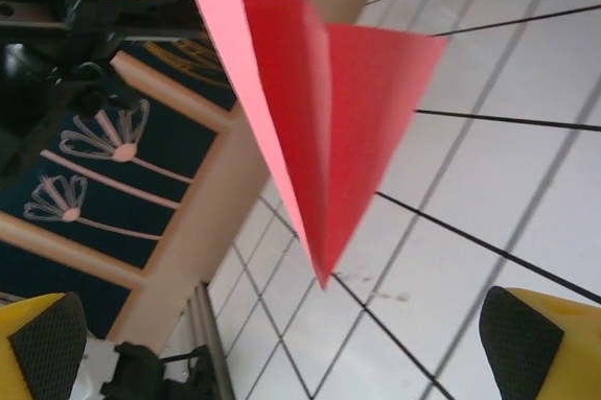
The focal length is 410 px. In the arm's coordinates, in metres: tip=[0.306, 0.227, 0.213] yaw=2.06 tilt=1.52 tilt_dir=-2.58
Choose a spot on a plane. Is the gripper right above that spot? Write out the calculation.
Plane: at (295, 115)
Spot straight below the gripper: below the image
Error right in the image ≈ 0.032 m
Error up in the image ≈ 0.026 m
Image right, in the arm's axes = (cos(yaw), sin(yaw)) = (cos(2.06), sin(2.06)) = (-0.470, 0.883)
Image up, in the arm's axes = (-sin(yaw), cos(yaw)) = (-0.883, -0.470)
Move = error right × image right + error up × image up = 0.032 × (-0.470, 0.883) + 0.026 × (-0.883, -0.470) = (-0.038, 0.016) m
Goal = tip + move = (0.306, 0.227) + (-0.038, 0.016) = (0.268, 0.243) m
Length of the move = √((-0.038)² + 0.016²) = 0.041 m
Lined up (within 0.02 m)? 0.041 ≥ 0.02, so no
